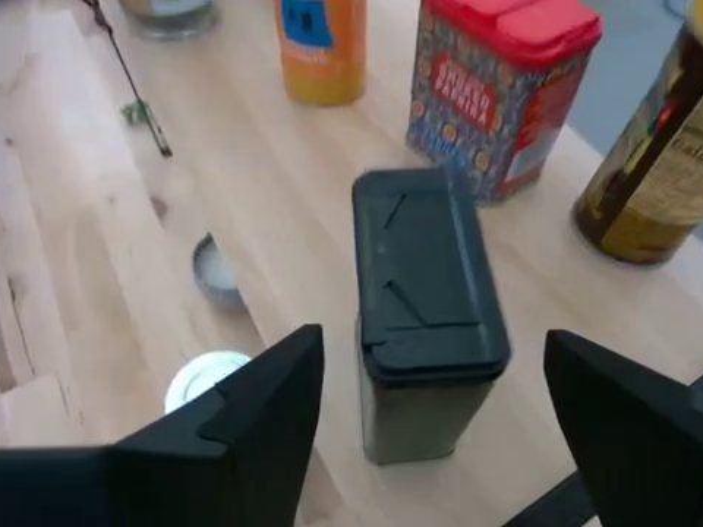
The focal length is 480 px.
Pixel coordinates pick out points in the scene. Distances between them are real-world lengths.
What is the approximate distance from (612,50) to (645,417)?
229.2 centimetres

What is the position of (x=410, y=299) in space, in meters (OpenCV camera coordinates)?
(0.013, 0.008, 0.101)

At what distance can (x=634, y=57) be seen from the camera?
186.1 cm

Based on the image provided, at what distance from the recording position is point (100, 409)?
0.321 meters

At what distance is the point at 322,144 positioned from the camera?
0.815ft

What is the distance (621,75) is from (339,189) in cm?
203.7

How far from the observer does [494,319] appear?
0.319 feet

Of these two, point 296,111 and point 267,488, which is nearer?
point 267,488

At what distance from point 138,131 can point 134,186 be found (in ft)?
0.239

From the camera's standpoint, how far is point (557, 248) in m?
0.208

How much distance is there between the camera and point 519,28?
164 mm

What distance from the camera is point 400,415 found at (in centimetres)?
11.1

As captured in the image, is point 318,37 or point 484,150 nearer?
point 484,150

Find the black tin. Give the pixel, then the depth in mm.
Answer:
(425, 306), 100 mm

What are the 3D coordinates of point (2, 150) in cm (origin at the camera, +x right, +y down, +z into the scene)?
(-31.7, -10.3, 45.8)

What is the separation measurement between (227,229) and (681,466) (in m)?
0.192

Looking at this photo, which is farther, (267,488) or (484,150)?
(484,150)

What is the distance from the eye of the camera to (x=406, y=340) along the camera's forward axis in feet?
0.314
